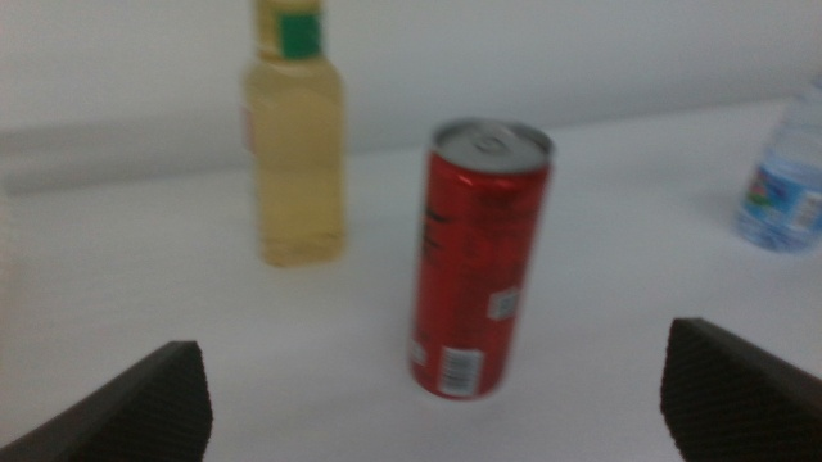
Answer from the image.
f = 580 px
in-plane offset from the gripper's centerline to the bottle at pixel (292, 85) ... Left 7.3cm, then up 2.4cm
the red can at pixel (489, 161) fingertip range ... 14.4cm
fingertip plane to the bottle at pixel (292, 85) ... 25.2cm
